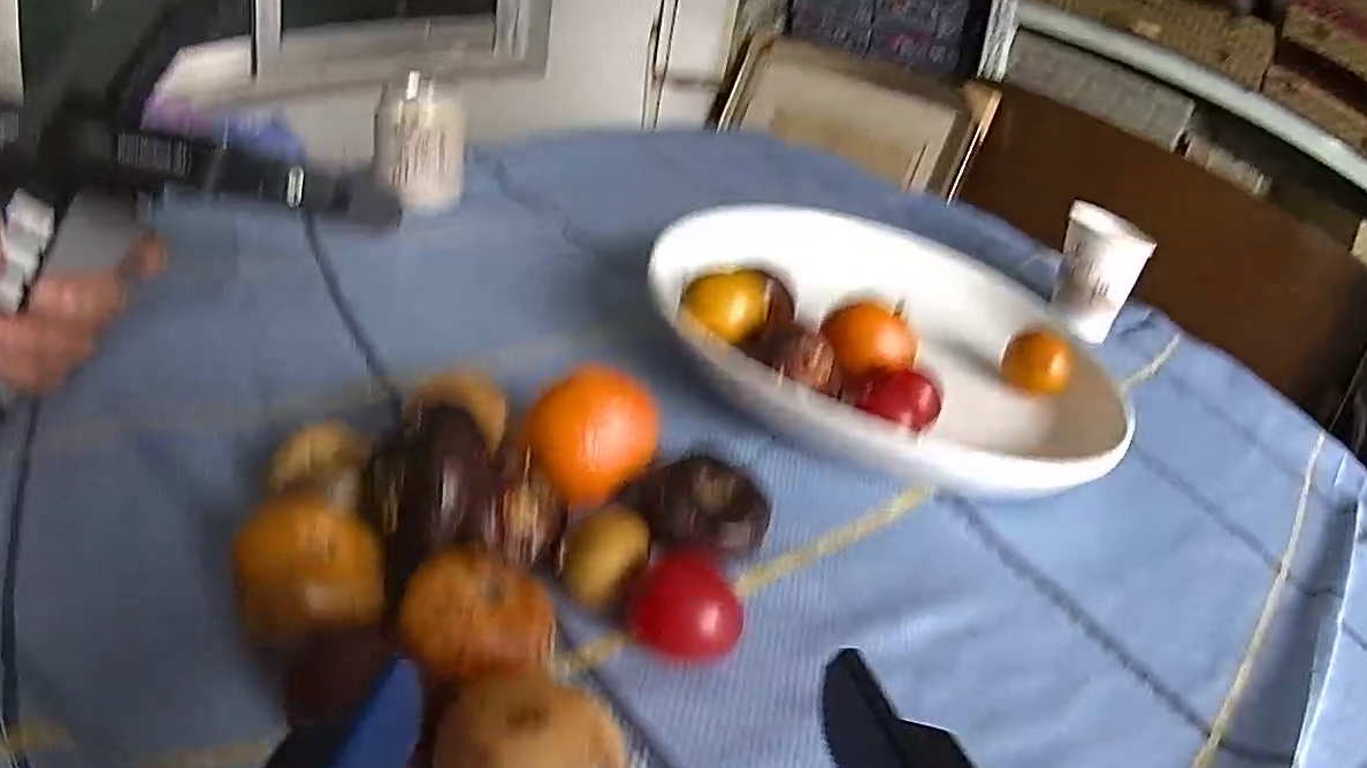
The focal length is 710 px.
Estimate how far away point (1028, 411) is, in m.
0.33
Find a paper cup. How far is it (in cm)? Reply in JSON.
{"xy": [1107, 253], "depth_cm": 40.7}
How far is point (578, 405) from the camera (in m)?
0.23
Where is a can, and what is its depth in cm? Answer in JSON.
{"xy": [417, 117], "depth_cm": 41.7}
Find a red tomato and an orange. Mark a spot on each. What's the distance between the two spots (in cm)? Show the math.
Red tomato: at (685, 606), depth ≈ 19.0 cm
Orange: at (589, 429), depth ≈ 22.4 cm
Gap across the image ≈ 5.7 cm
Depth gap = 22.4 − 19.0 = 3.4 cm
Straight-line distance = √(gap across the image² + depth gap²) = √(5.7² + 3.4²) = 6.6 cm
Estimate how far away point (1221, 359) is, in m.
0.44
